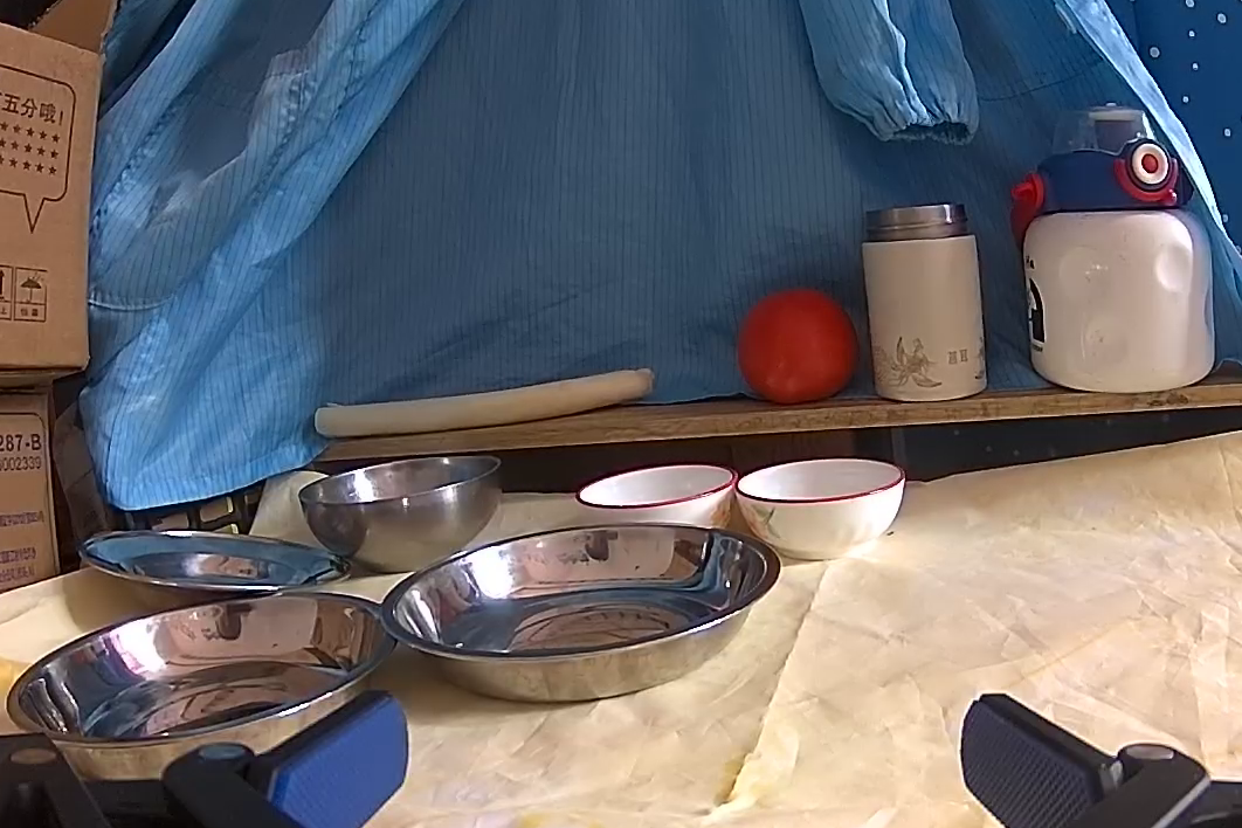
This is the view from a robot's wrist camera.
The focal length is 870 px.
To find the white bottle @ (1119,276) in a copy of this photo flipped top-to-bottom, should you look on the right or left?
right
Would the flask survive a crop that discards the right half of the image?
no
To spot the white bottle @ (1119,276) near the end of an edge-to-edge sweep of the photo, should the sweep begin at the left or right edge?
left
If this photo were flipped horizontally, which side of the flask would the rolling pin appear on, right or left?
right
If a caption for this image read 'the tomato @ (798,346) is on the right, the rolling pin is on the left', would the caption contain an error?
no
